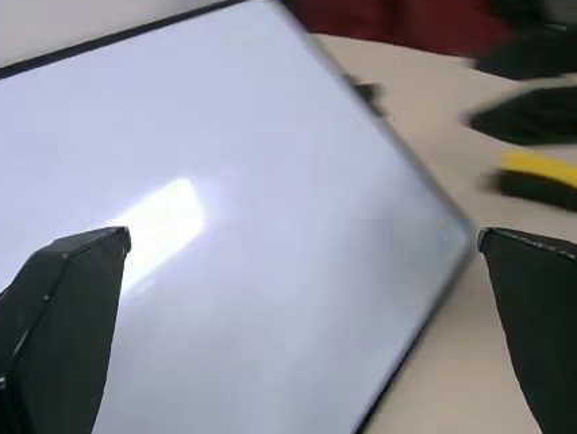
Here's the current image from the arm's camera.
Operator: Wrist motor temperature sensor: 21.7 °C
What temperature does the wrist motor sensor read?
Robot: The wrist motor sensor reads 21.7 °C.
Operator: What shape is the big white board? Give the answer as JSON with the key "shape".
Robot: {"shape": "rectangle"}
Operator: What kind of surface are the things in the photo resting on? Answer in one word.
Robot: Table
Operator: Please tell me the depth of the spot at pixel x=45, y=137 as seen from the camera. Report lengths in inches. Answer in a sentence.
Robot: The image puts the spot at pixel x=45, y=137 at a depth of 8 inches.
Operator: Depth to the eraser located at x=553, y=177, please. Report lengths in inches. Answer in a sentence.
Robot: Seen from the camera, the eraser located at x=553, y=177 lies at a depth of 15 inches.
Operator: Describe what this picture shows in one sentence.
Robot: A shiny white board with dark edging takes up much of the view between two dark gripper fingers, with blurry black items and a yellow and black object on the pale surface at the right.
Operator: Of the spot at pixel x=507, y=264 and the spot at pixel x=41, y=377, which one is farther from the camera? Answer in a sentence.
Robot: Of the spot at pixel x=41, y=377 and the spot at pixel x=507, y=264, the one sitting further away is the spot at pixel x=507, y=264.
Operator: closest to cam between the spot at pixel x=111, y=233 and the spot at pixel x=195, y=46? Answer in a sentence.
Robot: Between the spot at pixel x=195, y=46 and the spot at pixel x=111, y=233, the nearer to the camera turns out to be the spot at pixel x=111, y=233.
